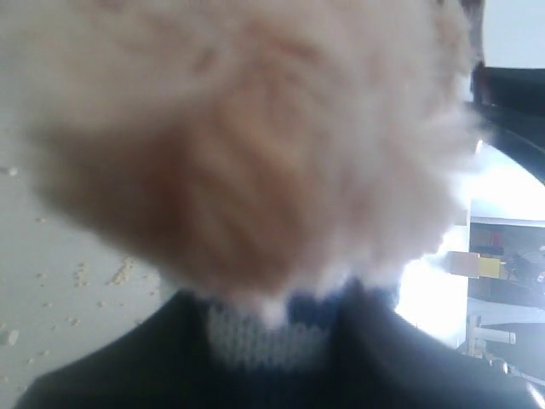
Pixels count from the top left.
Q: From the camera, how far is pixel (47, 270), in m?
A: roughly 0.167 m
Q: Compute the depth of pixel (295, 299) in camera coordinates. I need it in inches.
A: roughly 3.8 in
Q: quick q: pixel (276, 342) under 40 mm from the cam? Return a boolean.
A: false
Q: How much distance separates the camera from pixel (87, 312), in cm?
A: roughly 18.3 cm
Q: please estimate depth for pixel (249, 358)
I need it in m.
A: roughly 0.095 m
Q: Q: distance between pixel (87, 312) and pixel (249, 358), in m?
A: roughly 0.116 m
